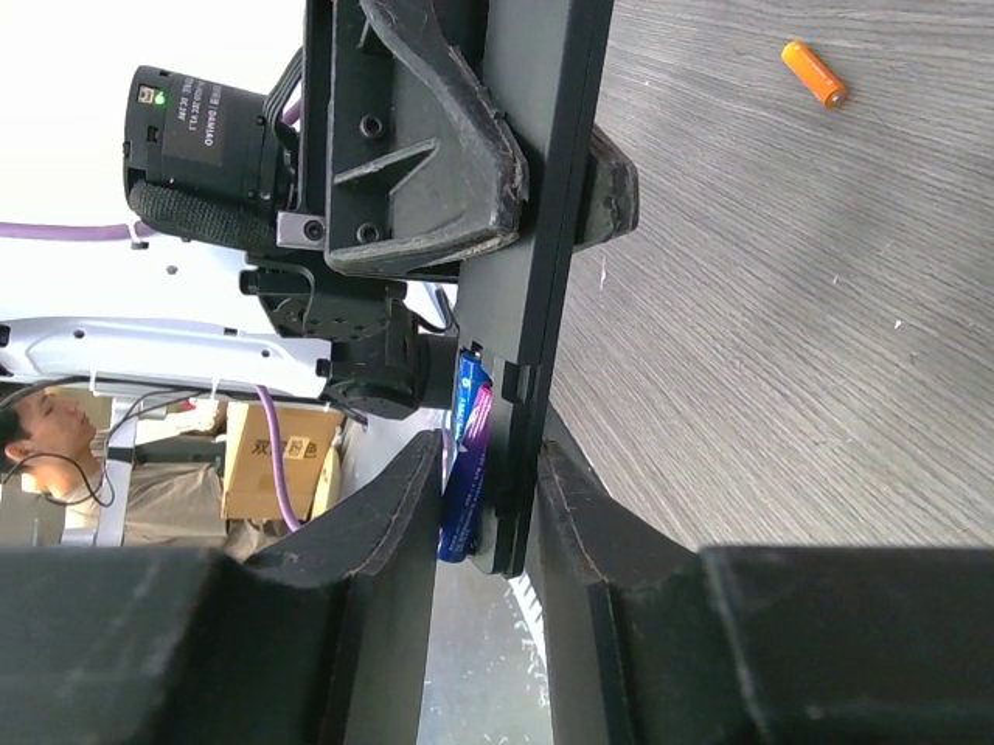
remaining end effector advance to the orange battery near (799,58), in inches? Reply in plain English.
The along-axis distance from the fingertips to the orange battery near (799,58) works out to 8.2 in.
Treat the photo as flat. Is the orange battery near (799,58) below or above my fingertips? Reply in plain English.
The orange battery near (799,58) appears above the fingertips in the photo.
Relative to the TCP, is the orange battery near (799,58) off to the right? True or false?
True
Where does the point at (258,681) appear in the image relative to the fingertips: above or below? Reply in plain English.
The point at (258,681) appears below the fingertips in the image.
